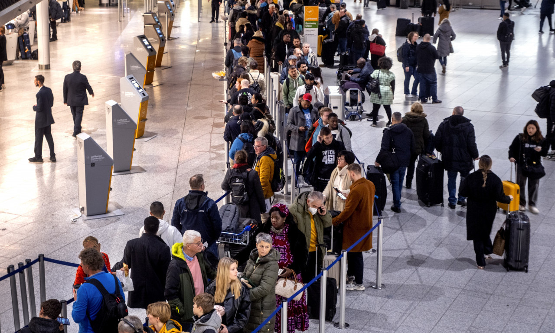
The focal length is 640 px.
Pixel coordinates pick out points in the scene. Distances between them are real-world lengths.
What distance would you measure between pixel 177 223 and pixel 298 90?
5.66m

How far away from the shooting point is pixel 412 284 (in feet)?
27.4

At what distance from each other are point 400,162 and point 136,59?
31.2 ft

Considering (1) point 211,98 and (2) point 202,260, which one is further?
(1) point 211,98

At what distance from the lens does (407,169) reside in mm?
11805

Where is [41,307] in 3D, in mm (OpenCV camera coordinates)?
(-2046, 1222, 5539)

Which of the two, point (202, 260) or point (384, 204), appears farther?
point (384, 204)

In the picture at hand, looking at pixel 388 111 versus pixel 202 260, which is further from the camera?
pixel 388 111

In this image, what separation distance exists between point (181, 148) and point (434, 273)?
23.0ft

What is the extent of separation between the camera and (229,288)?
5746 millimetres

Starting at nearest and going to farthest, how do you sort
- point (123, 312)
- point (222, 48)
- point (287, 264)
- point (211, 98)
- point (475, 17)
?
point (123, 312), point (287, 264), point (211, 98), point (222, 48), point (475, 17)

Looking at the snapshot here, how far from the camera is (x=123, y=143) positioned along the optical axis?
12219 mm

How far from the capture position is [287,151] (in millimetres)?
11750

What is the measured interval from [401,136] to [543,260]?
9.38 ft

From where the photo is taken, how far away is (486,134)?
14.7m

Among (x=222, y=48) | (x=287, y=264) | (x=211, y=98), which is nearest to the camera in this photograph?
(x=287, y=264)

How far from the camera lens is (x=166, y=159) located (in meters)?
13.2

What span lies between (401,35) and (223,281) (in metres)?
23.2

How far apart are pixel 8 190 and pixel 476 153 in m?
8.15

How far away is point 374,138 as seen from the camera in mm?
14406

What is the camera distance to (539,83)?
19438 mm

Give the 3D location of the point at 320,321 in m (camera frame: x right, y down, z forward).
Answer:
(0.46, 1.68, 6.89)

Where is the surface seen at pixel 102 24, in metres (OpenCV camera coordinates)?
(-9.15, -7.40, 33.34)
